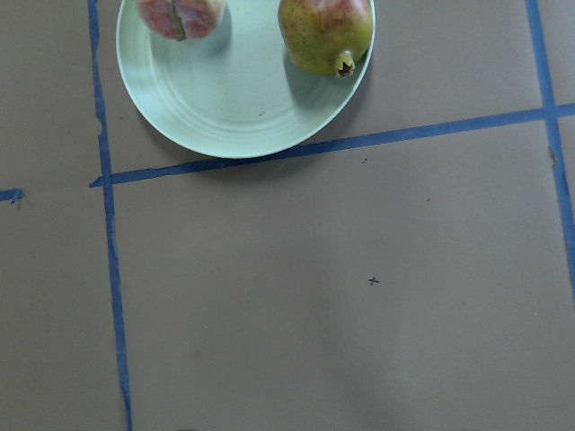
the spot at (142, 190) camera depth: 0.395 meters.
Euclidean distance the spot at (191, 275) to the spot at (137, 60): 0.203 meters.
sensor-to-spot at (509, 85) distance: 0.362 meters.
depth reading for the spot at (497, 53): 0.365 meters.
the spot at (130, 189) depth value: 0.396 meters.
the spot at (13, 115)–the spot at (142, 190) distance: 0.158 meters.
